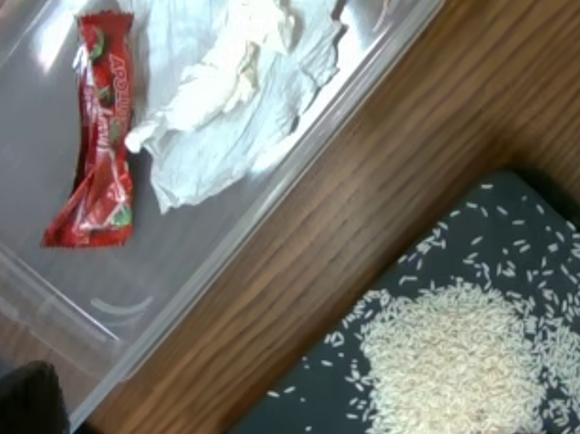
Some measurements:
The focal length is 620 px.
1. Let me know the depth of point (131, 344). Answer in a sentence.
The distance from the camera to point (131, 344) is 39.7 centimetres.
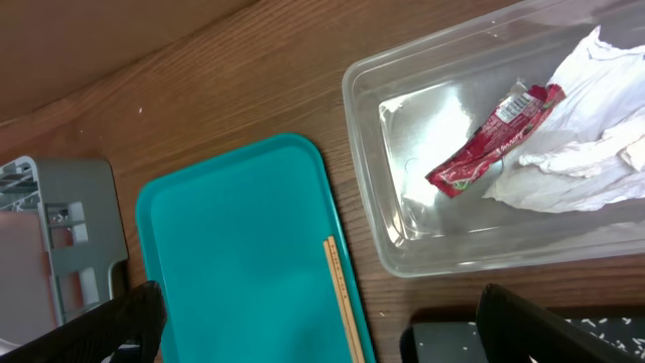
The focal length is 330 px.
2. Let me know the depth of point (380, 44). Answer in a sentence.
The distance from the camera to point (380, 44) is 37.6 centimetres.
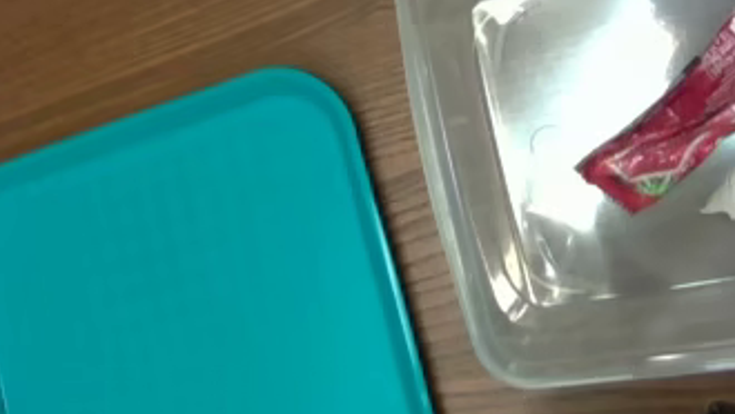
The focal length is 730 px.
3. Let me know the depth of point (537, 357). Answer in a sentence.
The distance from the camera to point (537, 357) is 36.7 centimetres.
